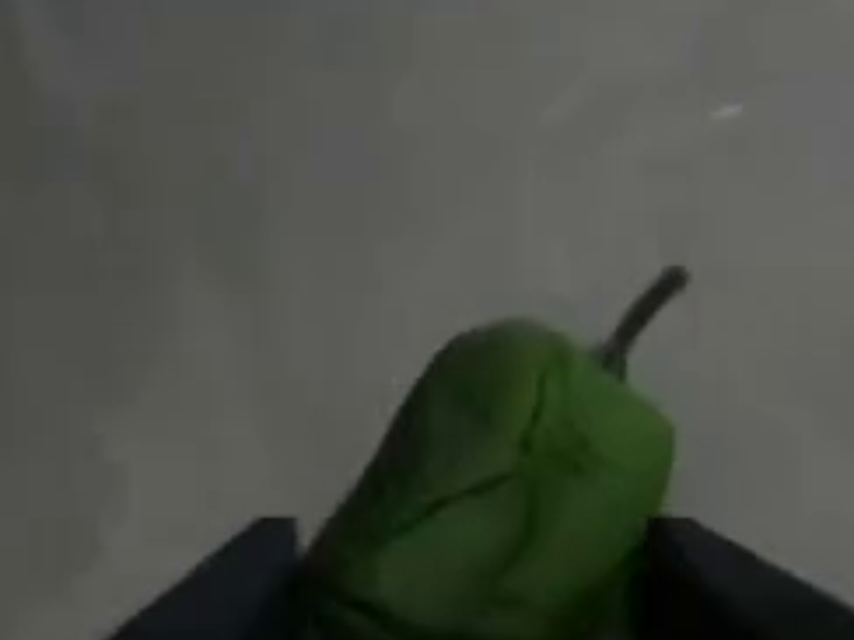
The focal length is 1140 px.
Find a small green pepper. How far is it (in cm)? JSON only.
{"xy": [495, 501], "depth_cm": 9.6}
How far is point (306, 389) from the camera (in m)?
0.124
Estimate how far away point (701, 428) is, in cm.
12.0
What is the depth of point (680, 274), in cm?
13.0
